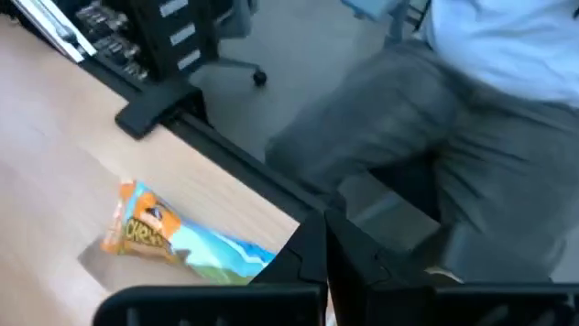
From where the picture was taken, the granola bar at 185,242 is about 14.8 cm away.
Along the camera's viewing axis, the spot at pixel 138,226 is 15.5 cm out.
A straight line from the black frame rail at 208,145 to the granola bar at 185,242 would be 7.6 cm long.
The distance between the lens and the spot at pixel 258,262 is 15.2 cm.
